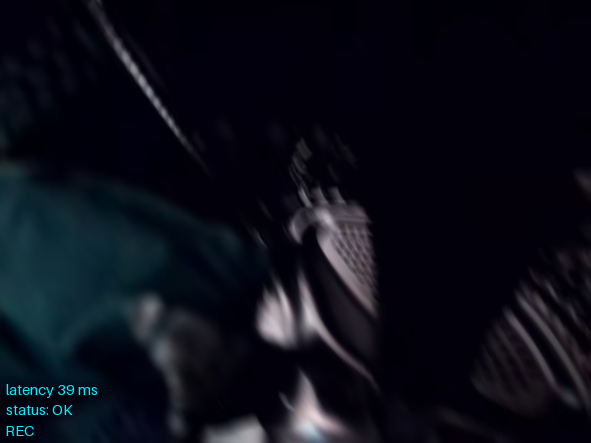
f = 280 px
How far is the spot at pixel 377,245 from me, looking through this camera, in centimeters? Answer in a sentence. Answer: The spot at pixel 377,245 sits 9.3cm from the camera.
